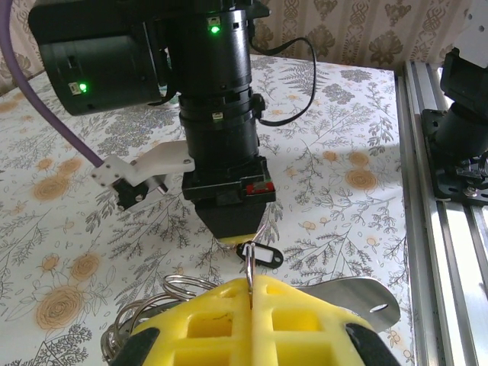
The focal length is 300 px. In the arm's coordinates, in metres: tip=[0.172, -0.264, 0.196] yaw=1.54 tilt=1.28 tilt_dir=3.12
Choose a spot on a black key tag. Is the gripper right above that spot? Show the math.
Black key tag: at (265, 254)
Where the gripper would land: below the picture
Gap right in the picture: about 0.011 m
Gap up in the picture: about 0.127 m
Picture right, in the arm's axes = (cos(yaw), sin(yaw)) = (cos(1.54), sin(1.54)) = (0.031, 1.000)
Picture up, in the arm's axes = (-sin(yaw), cos(yaw)) = (-1.000, 0.031)
Move = gap right * picture right + gap up * picture up = 0.011 * (0.031, 1.000) + 0.127 * (-1.000, 0.031) = (-0.127, 0.015) m
Goal = tip + move = (0.172, -0.264) + (-0.127, 0.015) = (0.045, -0.249) m
Length of the move = sqrt((-0.127)^2 + 0.015^2) = 0.128 m
Lined up (within 0.02 m)? 0.128 >= 0.02, so no
